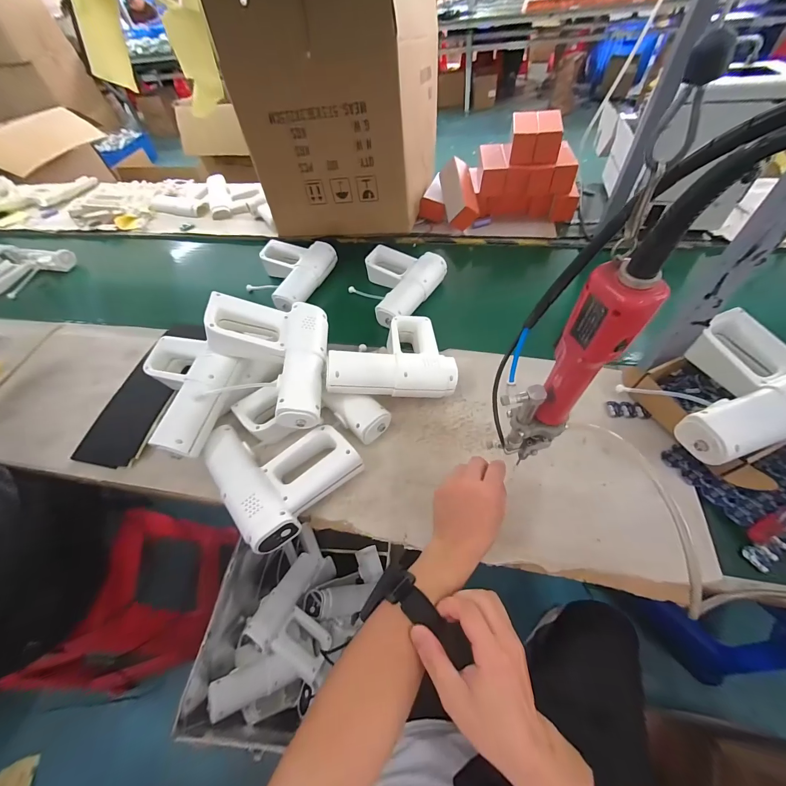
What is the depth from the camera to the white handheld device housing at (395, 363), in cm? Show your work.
Opposite edges: (326, 362), (456, 362)
Actual size across the view ≈ 22.4 cm
Size in the image = 456 − 326 = 130 px
Focal length ≈ 330 px
Depth = focal length × actual size ÷ size in the image = 330 × 22.4 ÷ 130 = 56.9 cm
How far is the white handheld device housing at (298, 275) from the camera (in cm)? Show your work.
Opposite edges: (260, 258), (337, 258)
Actual size across the view ≈ 19.1 cm
Size in the image = 337 − 260 = 77 px
Depth = focal length × actual size ÷ size in the image = 330 × 19.1 ÷ 77 = 81.9 cm
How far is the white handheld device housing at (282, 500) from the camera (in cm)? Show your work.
Opposite edges: (205, 464), (363, 464)
Actual size across the view ≈ 24.3 cm
Size in the image = 363 − 205 = 158 px
Depth = focal length × actual size ÷ size in the image = 330 × 24.3 ÷ 158 = 50.8 cm
